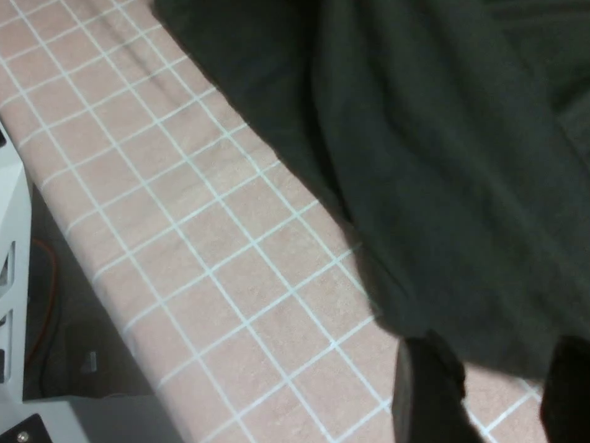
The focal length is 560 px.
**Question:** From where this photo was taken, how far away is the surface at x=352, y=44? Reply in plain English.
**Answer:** The distance from the camera to the surface at x=352, y=44 is 0.511 m.

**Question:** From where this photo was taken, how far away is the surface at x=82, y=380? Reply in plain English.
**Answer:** The distance from the camera to the surface at x=82, y=380 is 1.126 m.

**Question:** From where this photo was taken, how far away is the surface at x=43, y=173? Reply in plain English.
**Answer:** The distance from the camera to the surface at x=43, y=173 is 0.460 m.

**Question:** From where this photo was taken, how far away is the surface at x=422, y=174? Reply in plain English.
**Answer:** The distance from the camera to the surface at x=422, y=174 is 0.439 m.

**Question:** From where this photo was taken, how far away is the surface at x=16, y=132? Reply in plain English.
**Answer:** The distance from the camera to the surface at x=16, y=132 is 0.481 m.

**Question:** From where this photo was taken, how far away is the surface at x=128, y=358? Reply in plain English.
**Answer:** The distance from the camera to the surface at x=128, y=358 is 0.393 m.

